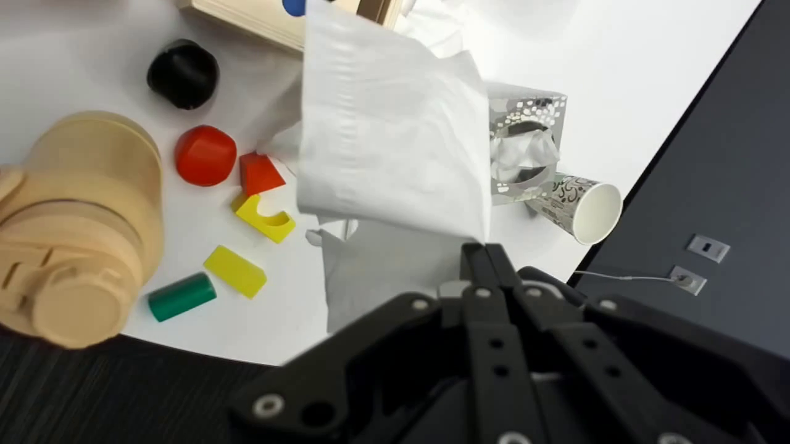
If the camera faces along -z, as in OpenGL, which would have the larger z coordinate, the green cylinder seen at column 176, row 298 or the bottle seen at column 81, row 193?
the bottle
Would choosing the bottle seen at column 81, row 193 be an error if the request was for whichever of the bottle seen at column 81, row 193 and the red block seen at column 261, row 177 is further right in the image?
yes
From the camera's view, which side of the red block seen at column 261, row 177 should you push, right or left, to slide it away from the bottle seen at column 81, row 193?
left
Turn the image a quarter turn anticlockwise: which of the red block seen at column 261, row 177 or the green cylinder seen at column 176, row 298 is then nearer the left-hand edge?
the red block
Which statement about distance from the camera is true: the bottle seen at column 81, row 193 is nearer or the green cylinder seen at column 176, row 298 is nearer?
the bottle is nearer
